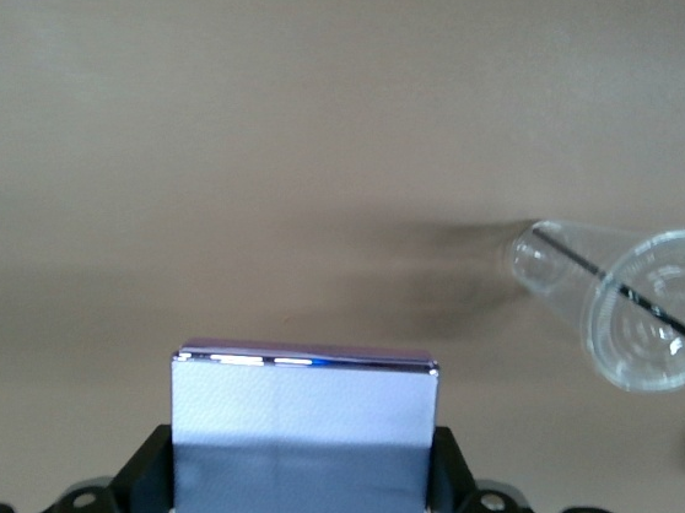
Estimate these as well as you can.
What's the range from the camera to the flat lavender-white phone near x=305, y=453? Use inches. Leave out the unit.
5.2
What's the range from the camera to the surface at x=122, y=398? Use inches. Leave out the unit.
15.6
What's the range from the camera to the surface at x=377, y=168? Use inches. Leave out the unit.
14.7
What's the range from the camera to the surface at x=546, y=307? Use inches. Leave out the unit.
16.6
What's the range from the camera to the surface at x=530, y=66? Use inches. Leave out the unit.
14.5
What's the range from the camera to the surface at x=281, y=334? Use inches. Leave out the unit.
15.7
